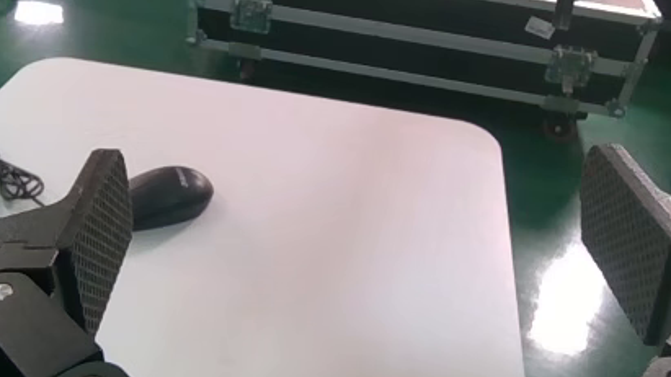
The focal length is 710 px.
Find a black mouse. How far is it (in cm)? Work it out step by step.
Position in the image: (170, 196)
Edges: (167, 167), (175, 224)
Apparent size = √((175 - 167)² + (224 - 167)²) = 58 px
Physical size ≈ 5.2 cm
Distance = focal length · physical size / apparent size = 710 · 5.2 / 58 = 63.7 cm
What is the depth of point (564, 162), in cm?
201.6
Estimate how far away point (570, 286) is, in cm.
163.0
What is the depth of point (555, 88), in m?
1.911
